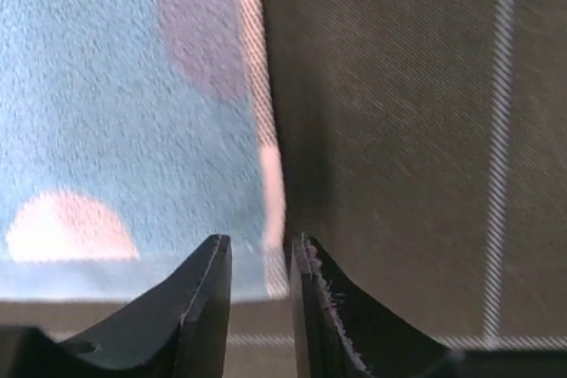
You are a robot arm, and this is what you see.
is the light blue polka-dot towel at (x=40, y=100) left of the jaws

Yep

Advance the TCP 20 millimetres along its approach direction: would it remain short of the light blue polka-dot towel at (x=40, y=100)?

Yep

